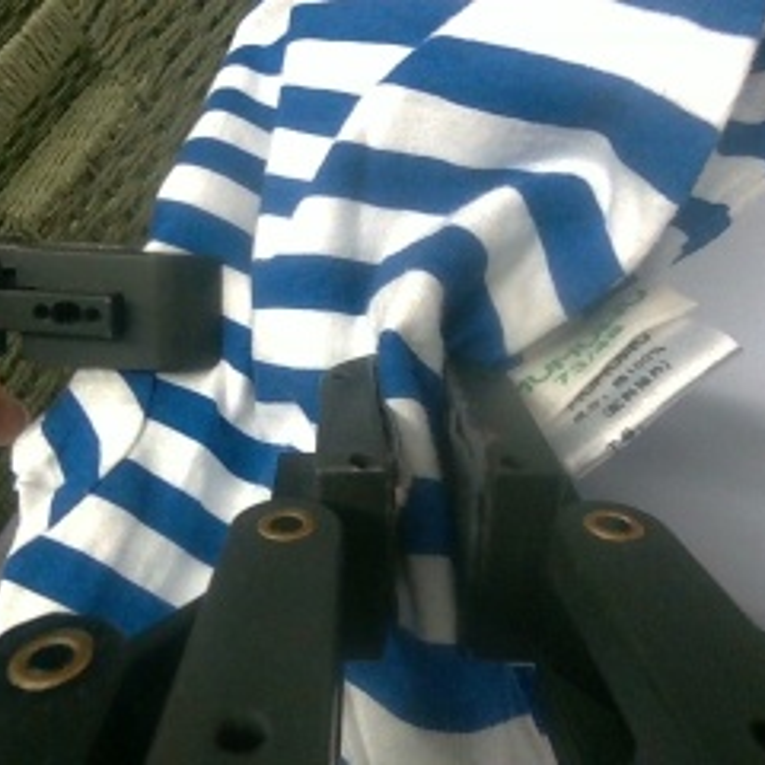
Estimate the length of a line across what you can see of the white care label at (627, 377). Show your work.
Physical span ≈ 1.6 cm
Opposite edges: (581, 322), (657, 413)
Span in pixels = √((657 - 581)² + (413 - 322)²) = 119 px
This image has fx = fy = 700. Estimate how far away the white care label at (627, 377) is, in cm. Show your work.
Distance = focal length × physical span / span in pixels = 700 × 1.6 / 119 = 9.4 cm
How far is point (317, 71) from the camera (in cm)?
12.1
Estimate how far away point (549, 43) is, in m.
0.089
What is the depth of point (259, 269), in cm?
11.1
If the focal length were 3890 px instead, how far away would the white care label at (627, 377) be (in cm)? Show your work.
Distance = focal length × physical span / span in pixels = 3890 × 1.6 / 119 = 52.3 cm
